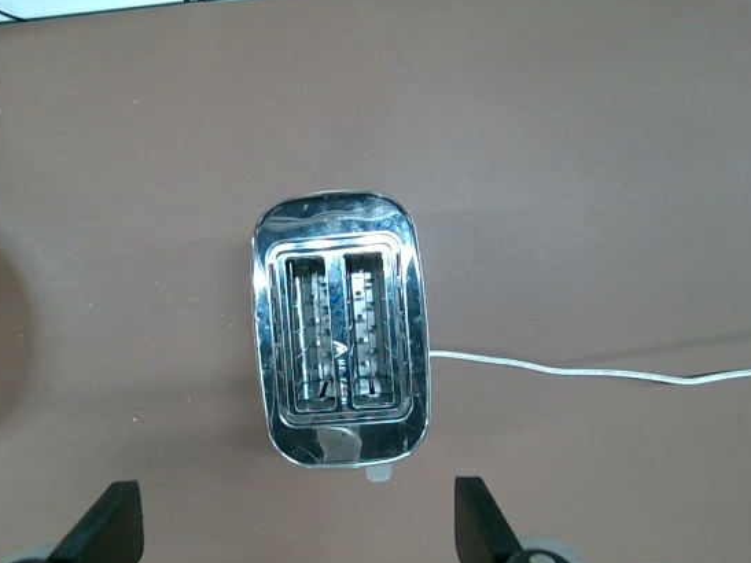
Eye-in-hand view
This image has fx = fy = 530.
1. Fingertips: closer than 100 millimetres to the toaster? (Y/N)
N.
